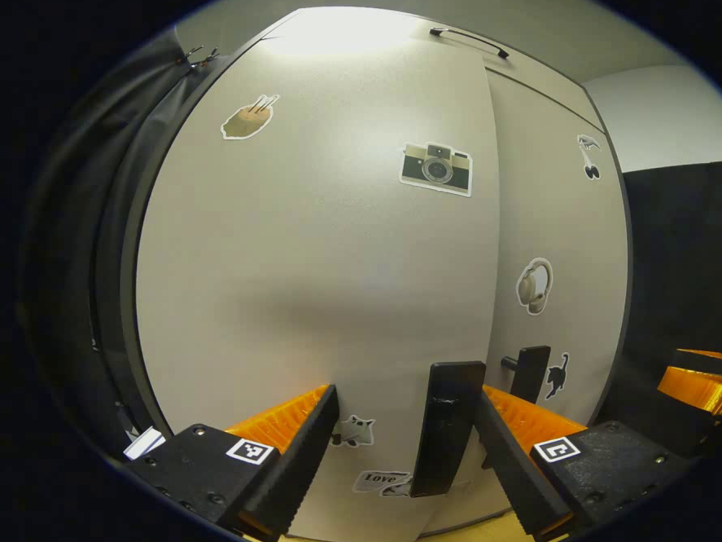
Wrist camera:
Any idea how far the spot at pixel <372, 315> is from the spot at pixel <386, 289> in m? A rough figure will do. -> Roughly 0.02 meters.
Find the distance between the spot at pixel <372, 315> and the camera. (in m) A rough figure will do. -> Roughly 0.15 meters.
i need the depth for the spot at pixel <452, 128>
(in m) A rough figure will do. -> Roughly 0.15 meters.
